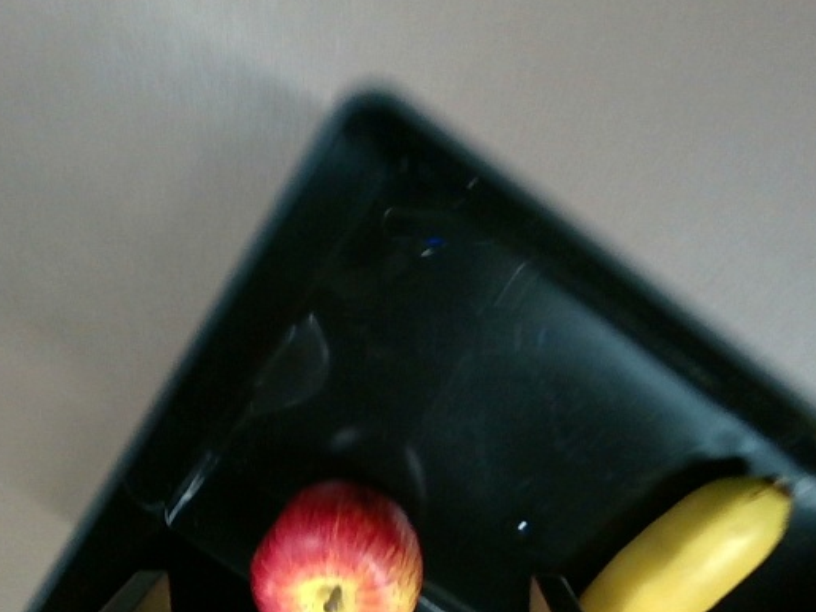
In image pixel coordinates, with x growing rightward, does the banana at (675, 563) have a smaller x value than the apple at (335, 569)?
no
If a spotlight sweeping sideways lit the apple at (335, 569) first and then the banana at (675, 563), which way was it moving, right or left?
right
